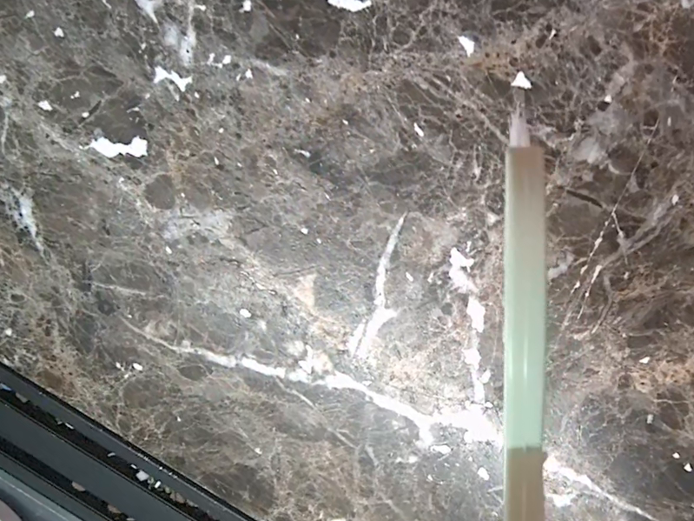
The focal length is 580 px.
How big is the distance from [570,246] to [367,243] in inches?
3.83

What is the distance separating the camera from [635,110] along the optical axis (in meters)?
0.24

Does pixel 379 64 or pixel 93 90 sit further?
pixel 93 90

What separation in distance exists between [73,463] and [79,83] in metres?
0.19

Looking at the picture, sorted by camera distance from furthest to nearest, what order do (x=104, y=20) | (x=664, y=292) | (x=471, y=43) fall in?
(x=104, y=20)
(x=471, y=43)
(x=664, y=292)

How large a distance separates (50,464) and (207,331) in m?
0.13

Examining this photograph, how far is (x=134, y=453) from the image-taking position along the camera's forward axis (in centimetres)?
36.3

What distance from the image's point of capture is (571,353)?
25.7 cm

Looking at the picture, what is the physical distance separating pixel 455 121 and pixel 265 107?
3.63 inches

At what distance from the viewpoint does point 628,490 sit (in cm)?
25.0

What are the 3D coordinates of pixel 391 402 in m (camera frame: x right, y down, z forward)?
(0.023, 0.067, 0.297)

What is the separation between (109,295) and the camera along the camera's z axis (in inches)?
14.09

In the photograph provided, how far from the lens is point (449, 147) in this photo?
274 mm

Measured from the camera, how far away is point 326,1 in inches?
11.49

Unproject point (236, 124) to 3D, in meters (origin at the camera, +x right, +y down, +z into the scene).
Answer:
(-0.047, -0.058, 0.317)

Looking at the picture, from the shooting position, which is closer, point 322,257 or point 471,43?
point 471,43

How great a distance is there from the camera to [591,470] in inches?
10.11

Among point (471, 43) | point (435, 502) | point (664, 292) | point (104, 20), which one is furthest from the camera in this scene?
point (104, 20)

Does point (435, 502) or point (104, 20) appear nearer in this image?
point (435, 502)

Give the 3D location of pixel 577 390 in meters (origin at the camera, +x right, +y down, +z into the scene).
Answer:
(0.108, 0.057, 0.257)

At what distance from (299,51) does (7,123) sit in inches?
6.40

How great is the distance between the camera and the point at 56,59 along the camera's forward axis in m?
0.35

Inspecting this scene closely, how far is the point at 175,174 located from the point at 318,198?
0.07 meters
